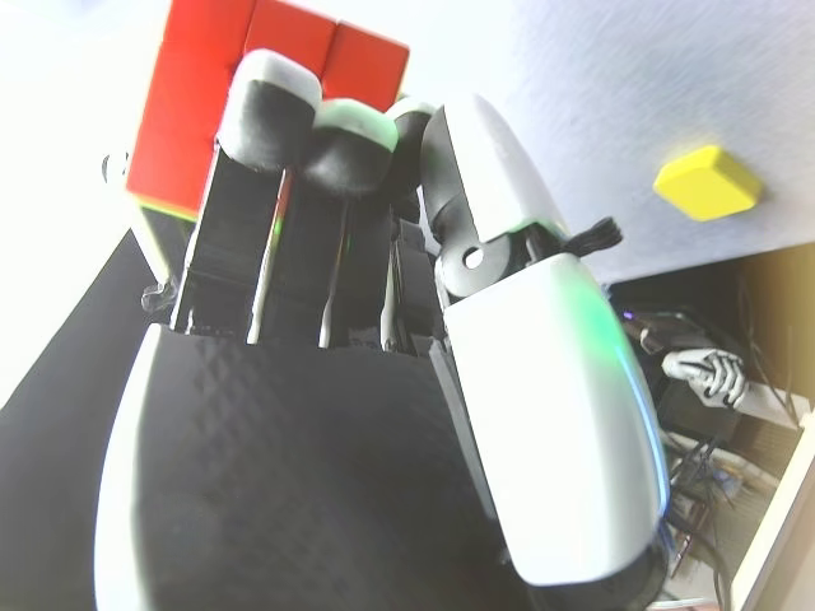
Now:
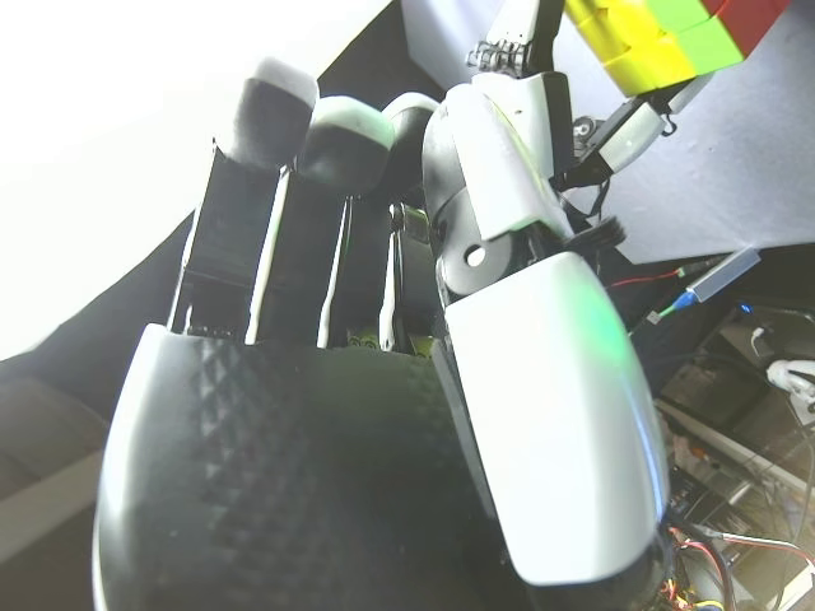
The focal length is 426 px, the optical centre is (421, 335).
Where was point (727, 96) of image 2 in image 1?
[543, 167]
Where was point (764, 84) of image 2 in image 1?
[570, 157]
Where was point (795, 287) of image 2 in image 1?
[662, 290]
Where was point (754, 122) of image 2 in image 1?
[573, 187]
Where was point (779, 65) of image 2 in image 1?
[576, 141]
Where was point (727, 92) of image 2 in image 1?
[542, 164]
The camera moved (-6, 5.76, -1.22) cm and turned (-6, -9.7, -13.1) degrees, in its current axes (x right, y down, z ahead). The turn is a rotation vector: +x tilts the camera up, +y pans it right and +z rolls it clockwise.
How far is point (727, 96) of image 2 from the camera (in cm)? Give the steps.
Same point in image 1: (543, 167)
Lens distortion: too large to triangulate
Depth ≈ 39.3 cm
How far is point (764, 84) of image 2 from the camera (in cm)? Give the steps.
Same point in image 1: (570, 157)
Lens distortion: too large to triangulate
Depth ≈ 35.4 cm
